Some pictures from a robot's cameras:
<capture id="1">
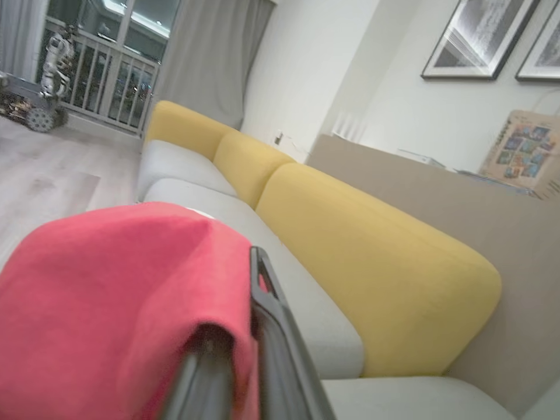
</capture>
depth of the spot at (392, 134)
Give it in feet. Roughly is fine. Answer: 6ft from the camera.
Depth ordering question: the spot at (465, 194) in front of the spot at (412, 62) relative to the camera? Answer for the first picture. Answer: yes
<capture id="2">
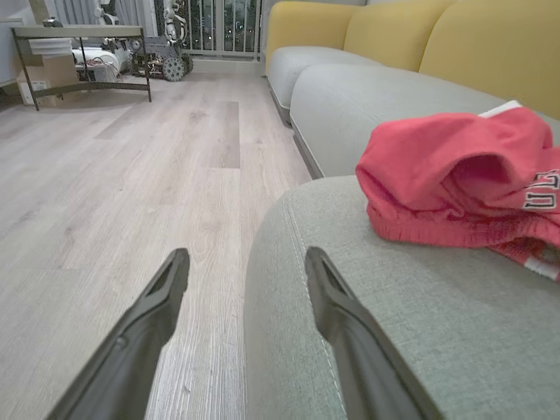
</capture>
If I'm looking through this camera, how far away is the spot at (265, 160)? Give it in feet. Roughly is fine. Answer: I'd say 4ft.
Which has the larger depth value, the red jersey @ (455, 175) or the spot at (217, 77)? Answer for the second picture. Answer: The spot at (217, 77) is more distant.
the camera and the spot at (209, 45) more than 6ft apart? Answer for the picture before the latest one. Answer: yes
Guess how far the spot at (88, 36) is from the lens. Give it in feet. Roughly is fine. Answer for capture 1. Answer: Depth: 10ft.
